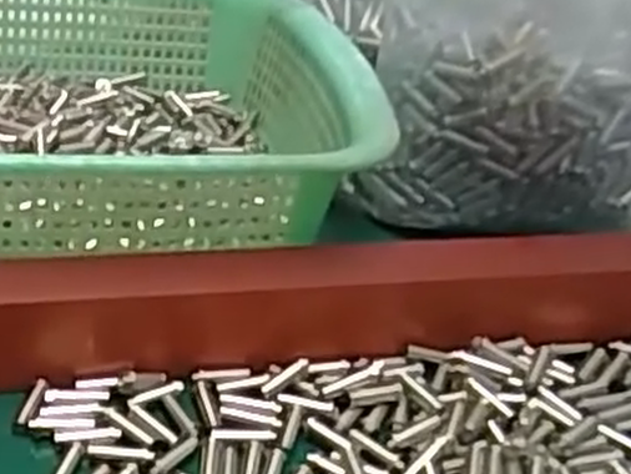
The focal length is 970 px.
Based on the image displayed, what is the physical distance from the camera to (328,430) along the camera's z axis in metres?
0.337

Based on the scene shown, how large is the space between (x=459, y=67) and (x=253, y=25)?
0.495ft

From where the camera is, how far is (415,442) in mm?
335

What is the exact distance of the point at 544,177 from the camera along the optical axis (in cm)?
43.0

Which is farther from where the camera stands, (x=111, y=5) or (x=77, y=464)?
(x=111, y=5)

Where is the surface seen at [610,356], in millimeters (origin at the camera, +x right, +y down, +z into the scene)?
(109, 43, 393)

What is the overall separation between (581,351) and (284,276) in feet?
0.401

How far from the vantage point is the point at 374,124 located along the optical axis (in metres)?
0.387

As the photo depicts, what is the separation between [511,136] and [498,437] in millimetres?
136

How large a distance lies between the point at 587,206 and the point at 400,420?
0.155 m

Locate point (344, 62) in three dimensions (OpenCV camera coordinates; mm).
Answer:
(13, -78, 434)

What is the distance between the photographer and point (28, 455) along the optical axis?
1.036 ft

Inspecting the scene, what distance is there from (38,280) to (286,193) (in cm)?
9.8

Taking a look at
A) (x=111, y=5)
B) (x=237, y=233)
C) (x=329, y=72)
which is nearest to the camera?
(x=237, y=233)

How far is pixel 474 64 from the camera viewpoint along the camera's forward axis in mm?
408

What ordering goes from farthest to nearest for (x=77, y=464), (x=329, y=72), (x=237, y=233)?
(x=329, y=72) > (x=237, y=233) > (x=77, y=464)

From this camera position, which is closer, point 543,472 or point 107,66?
point 543,472

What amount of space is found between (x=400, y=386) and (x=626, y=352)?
9.7 centimetres

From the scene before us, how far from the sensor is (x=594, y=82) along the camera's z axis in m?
0.412

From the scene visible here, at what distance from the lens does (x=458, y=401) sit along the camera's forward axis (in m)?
0.350

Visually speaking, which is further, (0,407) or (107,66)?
(107,66)

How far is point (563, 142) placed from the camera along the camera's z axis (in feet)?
1.376

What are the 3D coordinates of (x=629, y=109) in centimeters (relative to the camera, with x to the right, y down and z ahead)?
(13.0, -5.5, 42.6)
